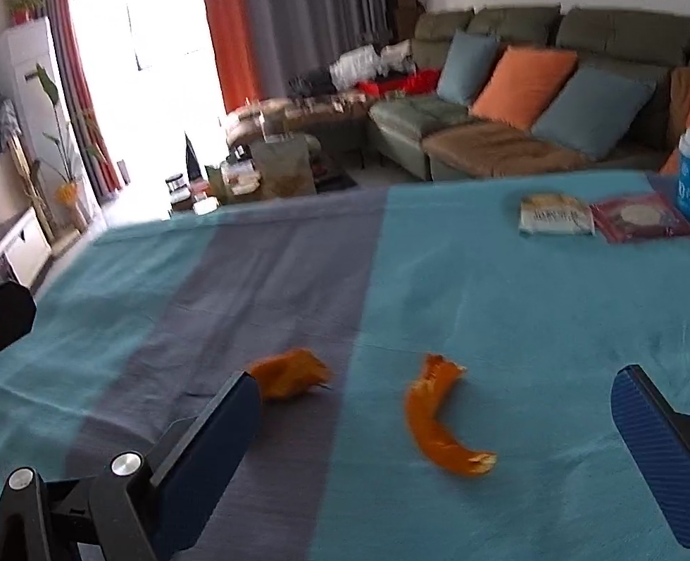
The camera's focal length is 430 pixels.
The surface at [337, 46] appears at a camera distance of 3456 millimeters.
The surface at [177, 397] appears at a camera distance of 247 millimeters.
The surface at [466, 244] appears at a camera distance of 316 millimeters.
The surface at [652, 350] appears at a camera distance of 189 millimeters.
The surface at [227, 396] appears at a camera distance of 97 millimeters.
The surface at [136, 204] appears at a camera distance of 3172 millimeters.
